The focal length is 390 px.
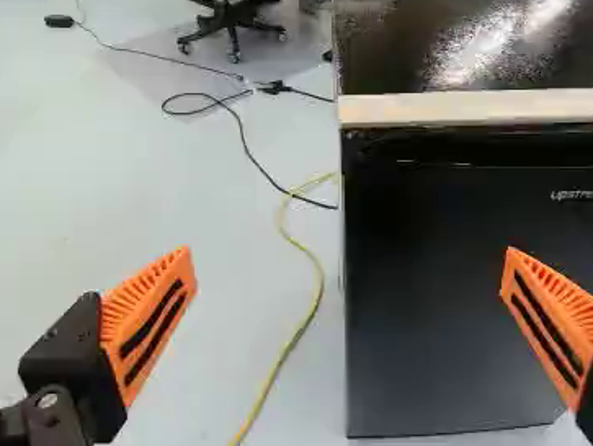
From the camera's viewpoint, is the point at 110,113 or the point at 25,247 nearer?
the point at 25,247

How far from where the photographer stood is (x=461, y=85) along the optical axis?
36.9cm

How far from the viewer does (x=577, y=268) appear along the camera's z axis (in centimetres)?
43.2

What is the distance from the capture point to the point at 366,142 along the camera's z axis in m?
0.33

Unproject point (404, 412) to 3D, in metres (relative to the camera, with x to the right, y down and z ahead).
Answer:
(0.210, 0.362, 0.780)

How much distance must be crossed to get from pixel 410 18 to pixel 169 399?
3.085ft

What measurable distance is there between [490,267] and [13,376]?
3.708ft

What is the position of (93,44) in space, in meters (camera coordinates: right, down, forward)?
(-1.255, -1.116, 2.482)

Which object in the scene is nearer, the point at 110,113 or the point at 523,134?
the point at 523,134

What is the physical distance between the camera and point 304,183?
4.685ft

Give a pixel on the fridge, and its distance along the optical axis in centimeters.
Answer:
(438,273), 44.9 centimeters

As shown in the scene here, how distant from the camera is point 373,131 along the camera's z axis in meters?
0.33

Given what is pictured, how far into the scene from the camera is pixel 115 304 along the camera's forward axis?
0.15 m

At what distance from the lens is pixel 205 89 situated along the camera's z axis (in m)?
1.98

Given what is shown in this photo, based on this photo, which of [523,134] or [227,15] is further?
[227,15]

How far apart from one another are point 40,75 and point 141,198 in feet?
4.42

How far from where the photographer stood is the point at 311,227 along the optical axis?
4.217 ft

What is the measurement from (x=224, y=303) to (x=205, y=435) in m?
0.32
